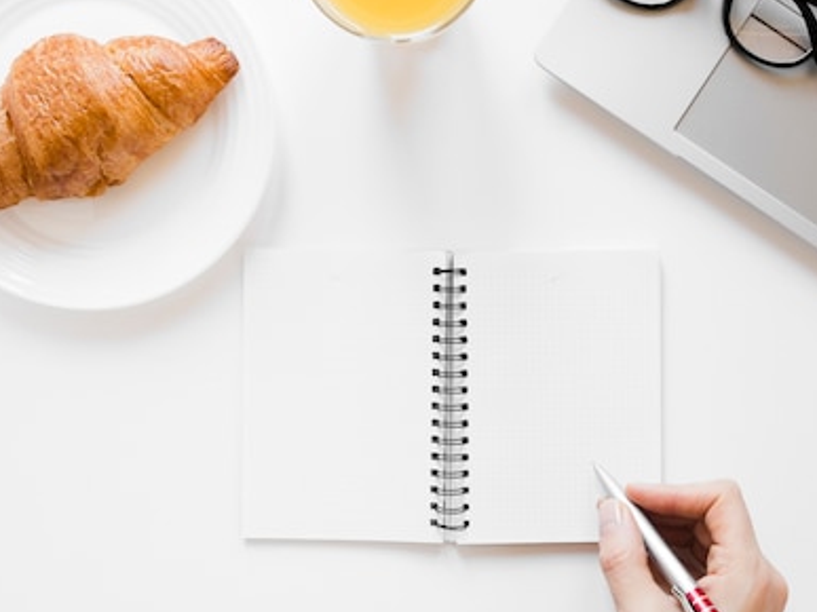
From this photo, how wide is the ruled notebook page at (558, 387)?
The ruled notebook page at (558, 387) is roughly 0.098m across.
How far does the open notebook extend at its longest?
The longest visible dimension of the open notebook is 0.210m.
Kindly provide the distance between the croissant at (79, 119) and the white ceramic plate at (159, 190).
The croissant at (79, 119) and the white ceramic plate at (159, 190) are 0.056m apart.
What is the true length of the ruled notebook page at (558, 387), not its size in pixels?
At full length, the ruled notebook page at (558, 387) measures close to 0.149m.
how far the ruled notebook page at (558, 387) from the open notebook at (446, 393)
The distance separating the ruled notebook page at (558, 387) and the open notebook at (446, 393) is roughly 0.057m.
